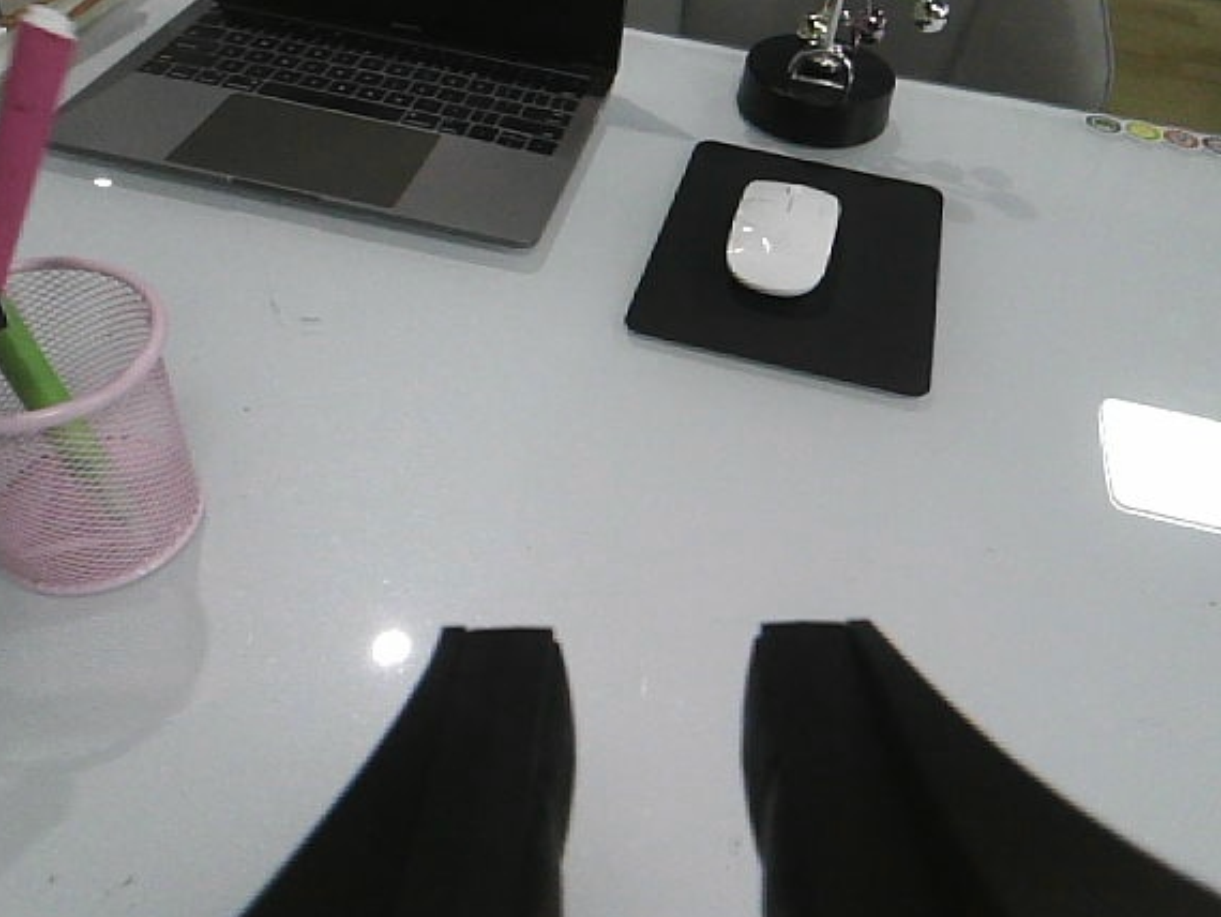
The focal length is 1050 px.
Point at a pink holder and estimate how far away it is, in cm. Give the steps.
Position in the image: (80, 495)
Endpoints: (32, 263), (98, 591)
Span in pixels = √((98 - 32)² + (591 - 263)²) = 335 px
Real span ≈ 12.8 cm
Depth = focal length × real span / span in pixels = 1050 × 12.8 / 335 = 40.1 cm
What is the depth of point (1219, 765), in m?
0.411
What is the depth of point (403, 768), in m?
0.087
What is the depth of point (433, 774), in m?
0.086
